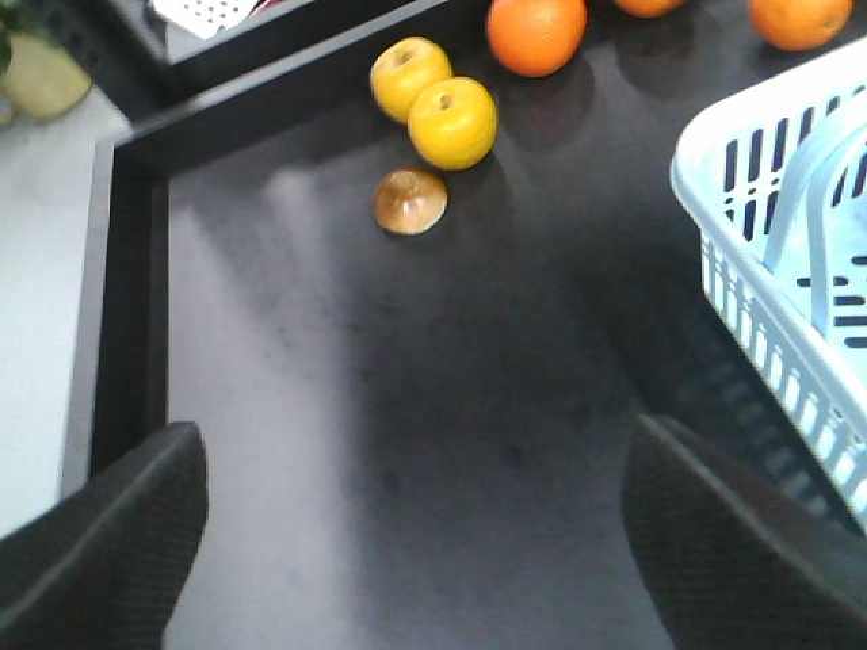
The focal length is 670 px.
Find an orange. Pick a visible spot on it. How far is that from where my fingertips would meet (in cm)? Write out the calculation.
Where the fingertips would meet: pixel (419, 464), depth: about 12.0 cm
Orange: pixel (534, 34), depth: about 62.1 cm
Ahead = object depth - fingertip depth = 62.1 - 12.0 = 50.1 cm
Right of the fingertips: about 10.6 cm
Down from the fingertips: about -27.2 cm
Straight-line distance = sqrt(ahead^2 + right^2 + down^2) = sqrt(50.1^2 + 10.6^2 + (-27.2)^2) = 58.0 cm
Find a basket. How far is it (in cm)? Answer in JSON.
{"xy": [768, 168], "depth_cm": 43.6}
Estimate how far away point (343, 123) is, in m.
0.73
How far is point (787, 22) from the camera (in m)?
0.56
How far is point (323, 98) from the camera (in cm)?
73.1
